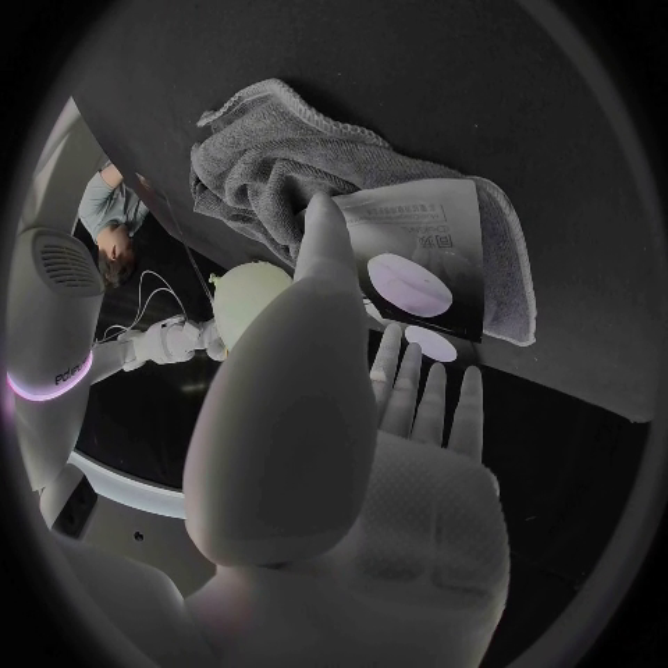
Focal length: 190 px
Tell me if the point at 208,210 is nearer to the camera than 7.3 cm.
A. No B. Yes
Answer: A
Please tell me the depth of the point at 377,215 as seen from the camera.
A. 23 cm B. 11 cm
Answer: B
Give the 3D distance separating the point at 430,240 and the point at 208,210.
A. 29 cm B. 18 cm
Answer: B
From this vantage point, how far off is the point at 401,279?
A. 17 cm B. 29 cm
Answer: A
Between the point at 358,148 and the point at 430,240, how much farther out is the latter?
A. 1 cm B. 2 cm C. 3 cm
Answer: C
